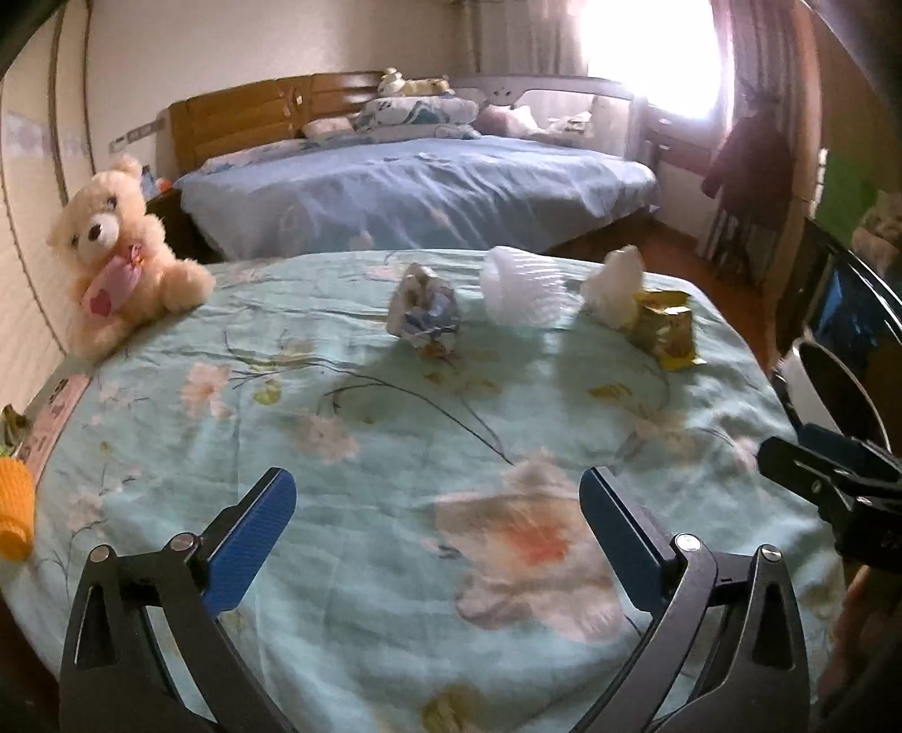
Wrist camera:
How wide must the gripper open to fit around the crumpled foil wrapper at (426, 316)? approx. 5.3 cm
Depth reading at the blue bed at (418, 186)? approx. 51.8 cm
Tell me the distance from the viewpoint to the yellow snack bag at (668, 327). approx. 22.3 cm
How far does the crumpled foil wrapper at (426, 316) sit from the green floral bedspread at (395, 451)? approx. 9.6 cm
Who's closer to the camera, the green floral bedspread at (395, 451) or the crumpled foil wrapper at (426, 316)? the green floral bedspread
